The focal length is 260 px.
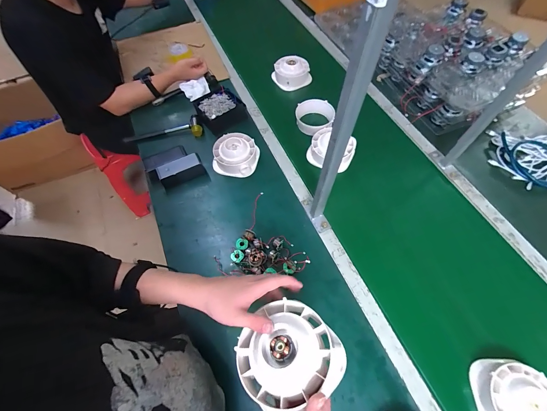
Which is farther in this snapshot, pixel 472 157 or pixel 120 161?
pixel 120 161

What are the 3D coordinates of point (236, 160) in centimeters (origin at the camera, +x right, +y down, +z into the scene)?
(-11.0, -13.5, 76.8)

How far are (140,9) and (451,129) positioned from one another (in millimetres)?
1362

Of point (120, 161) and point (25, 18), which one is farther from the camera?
point (120, 161)

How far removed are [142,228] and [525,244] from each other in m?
1.688

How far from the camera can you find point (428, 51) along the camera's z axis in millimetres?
790

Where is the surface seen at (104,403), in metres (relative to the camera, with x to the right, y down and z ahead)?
(-0.146, 0.170, 0.223)

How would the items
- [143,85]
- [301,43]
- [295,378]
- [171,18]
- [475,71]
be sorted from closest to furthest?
[295,378] < [475,71] < [143,85] < [171,18] < [301,43]

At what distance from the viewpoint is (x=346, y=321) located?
0.590 m

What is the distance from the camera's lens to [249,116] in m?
0.894

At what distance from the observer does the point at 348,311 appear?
23.63 inches

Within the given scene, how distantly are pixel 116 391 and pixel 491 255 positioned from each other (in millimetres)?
843

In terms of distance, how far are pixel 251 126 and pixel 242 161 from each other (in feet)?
0.568

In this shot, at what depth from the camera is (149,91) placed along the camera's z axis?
3.006ft

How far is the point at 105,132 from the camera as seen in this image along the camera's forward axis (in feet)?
3.610

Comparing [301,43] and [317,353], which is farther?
[301,43]

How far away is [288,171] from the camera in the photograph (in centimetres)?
79.9

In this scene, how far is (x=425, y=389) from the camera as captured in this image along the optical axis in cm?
52.4

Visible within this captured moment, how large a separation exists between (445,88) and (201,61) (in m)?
0.815

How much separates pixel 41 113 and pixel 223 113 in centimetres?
142.5

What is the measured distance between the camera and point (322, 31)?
1.145m

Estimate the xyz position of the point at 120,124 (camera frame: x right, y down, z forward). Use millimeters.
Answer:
(-632, -335, 1068)

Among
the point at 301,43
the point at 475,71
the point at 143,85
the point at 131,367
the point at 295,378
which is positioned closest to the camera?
the point at 131,367
